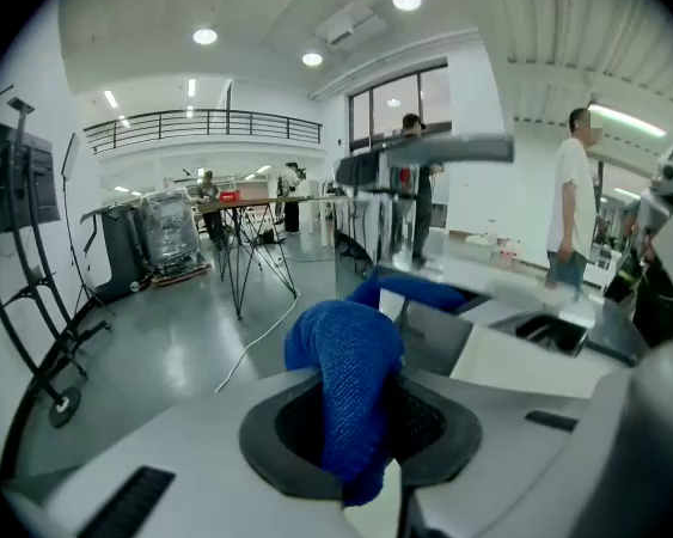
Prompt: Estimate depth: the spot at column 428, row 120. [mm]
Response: 3703 mm.

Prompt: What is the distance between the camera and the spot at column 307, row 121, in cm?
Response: 563.7 cm.

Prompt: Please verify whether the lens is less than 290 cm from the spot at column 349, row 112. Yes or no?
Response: No.

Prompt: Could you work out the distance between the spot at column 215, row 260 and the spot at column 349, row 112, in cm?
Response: 647.4 cm.

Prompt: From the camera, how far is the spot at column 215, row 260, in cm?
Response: 247.9 cm.

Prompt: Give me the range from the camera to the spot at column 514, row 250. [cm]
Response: 289.8 cm.

